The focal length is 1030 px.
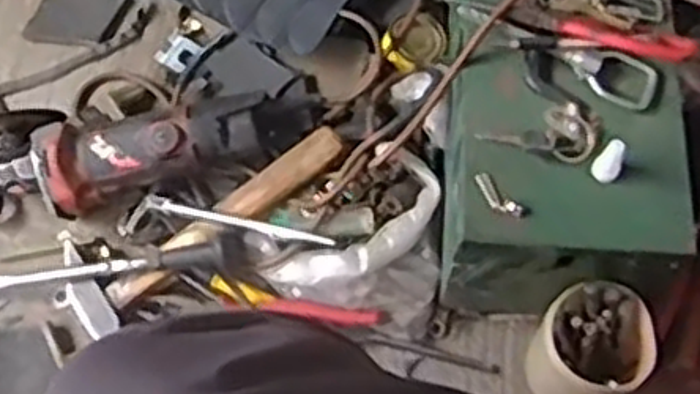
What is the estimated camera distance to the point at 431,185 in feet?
2.685

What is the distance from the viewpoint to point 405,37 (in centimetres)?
87.4

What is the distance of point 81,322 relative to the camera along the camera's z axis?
817 millimetres

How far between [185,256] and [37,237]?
0.476 ft

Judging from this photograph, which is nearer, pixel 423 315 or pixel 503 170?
pixel 503 170

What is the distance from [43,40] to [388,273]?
1.261 feet

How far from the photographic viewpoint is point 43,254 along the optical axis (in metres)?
0.835

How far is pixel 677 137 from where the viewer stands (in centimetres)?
72.2

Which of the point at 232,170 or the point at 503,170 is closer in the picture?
the point at 503,170

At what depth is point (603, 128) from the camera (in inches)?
28.65

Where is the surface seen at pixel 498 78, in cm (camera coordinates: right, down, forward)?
(10.7, -8.6, 73.8)

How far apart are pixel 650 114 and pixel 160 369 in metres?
0.474

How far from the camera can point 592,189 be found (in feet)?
2.320

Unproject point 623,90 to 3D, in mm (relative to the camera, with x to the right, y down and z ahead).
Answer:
(201, -78, 755)

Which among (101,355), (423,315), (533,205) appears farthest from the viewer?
(423,315)

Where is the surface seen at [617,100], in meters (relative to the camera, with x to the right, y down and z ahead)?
(0.191, -0.069, 0.735)

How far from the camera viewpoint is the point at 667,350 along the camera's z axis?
81.1 centimetres

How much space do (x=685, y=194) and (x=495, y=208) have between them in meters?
0.130

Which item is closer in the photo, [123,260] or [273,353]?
[273,353]

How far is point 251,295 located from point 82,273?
0.441 ft

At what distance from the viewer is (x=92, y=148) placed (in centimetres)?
81.2

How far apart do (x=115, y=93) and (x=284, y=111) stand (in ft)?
0.548

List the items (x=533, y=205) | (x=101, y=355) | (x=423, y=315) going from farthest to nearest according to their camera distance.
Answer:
(x=423, y=315)
(x=533, y=205)
(x=101, y=355)
